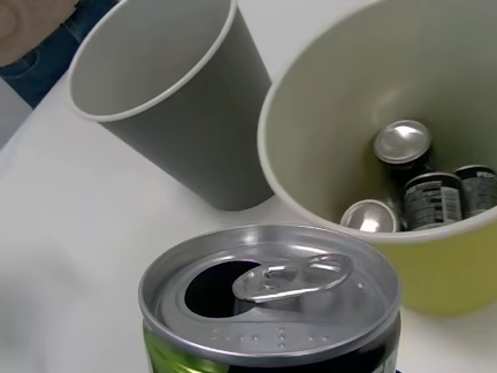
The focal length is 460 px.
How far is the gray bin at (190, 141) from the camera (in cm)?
47.9
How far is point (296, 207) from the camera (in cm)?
28.3
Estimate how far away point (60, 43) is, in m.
0.96
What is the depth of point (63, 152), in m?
0.84
